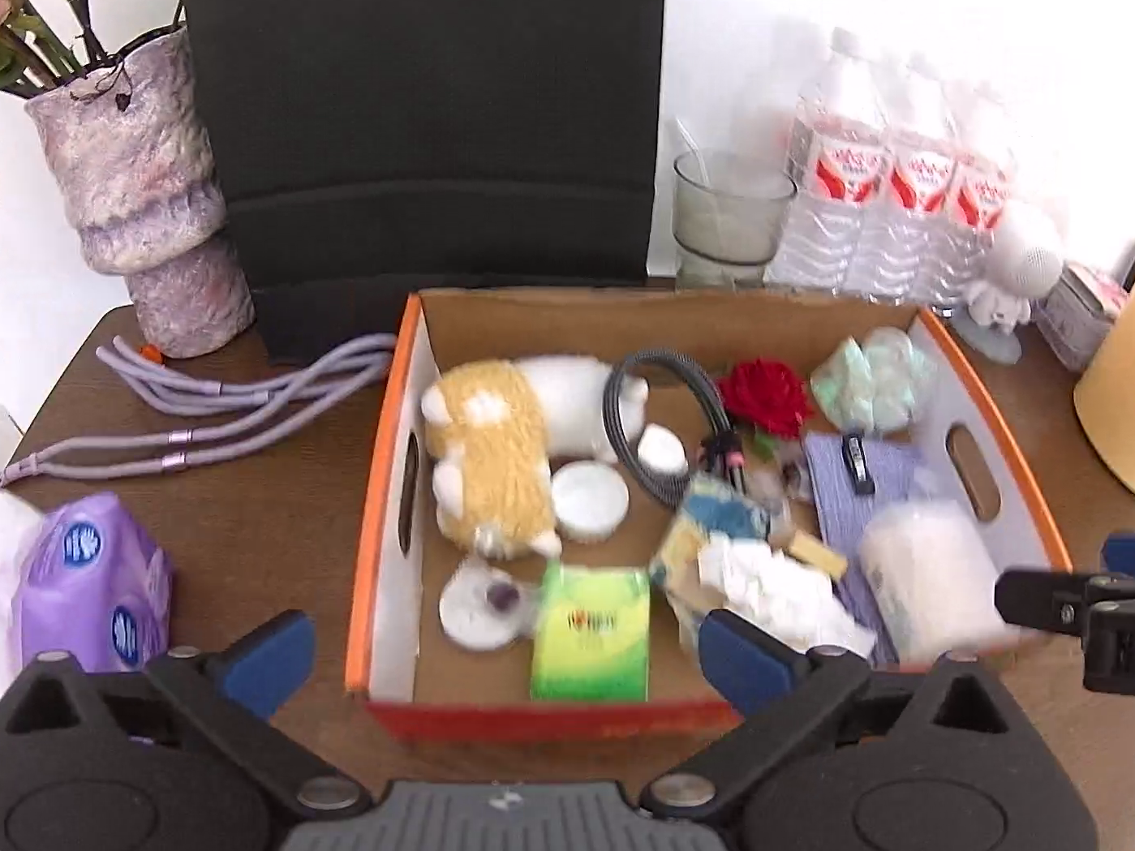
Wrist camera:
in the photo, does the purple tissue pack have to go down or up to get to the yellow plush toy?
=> up
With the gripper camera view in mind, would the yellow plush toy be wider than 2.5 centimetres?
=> Yes
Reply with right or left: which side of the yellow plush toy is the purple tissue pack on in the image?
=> left
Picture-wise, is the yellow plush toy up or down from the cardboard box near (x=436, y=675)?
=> up
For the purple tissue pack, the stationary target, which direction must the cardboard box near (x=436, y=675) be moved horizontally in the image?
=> left
